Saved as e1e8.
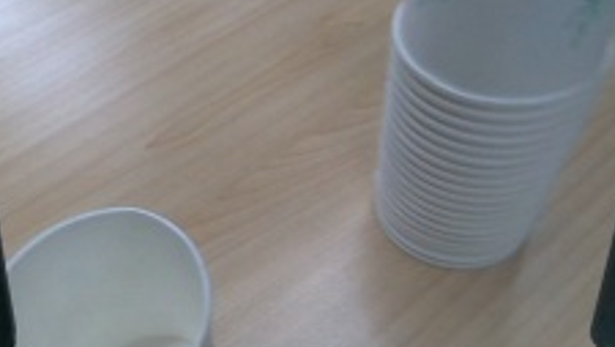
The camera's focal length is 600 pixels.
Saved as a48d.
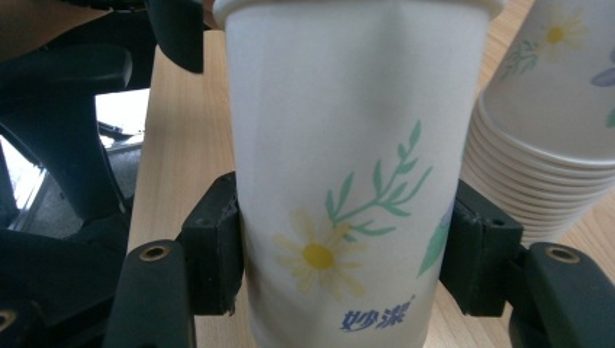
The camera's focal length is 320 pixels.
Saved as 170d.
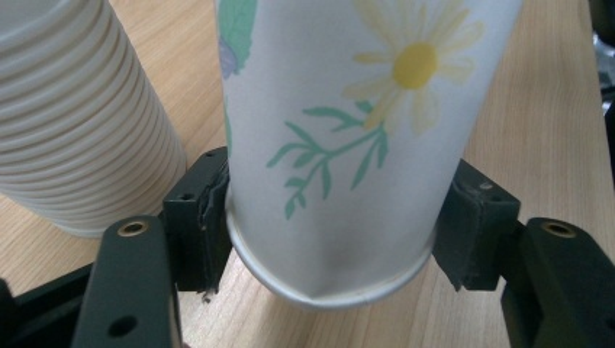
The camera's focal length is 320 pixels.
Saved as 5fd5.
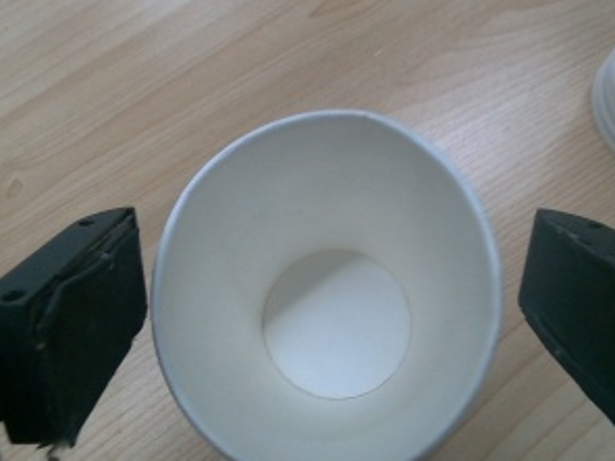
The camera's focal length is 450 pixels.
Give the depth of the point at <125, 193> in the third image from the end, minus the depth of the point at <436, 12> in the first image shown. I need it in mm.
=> 928
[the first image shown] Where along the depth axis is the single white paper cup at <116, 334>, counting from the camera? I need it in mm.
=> 241
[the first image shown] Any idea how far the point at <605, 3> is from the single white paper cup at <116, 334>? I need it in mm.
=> 210
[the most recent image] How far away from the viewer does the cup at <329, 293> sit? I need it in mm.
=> 168
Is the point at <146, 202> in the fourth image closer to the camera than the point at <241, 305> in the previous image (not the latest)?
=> No
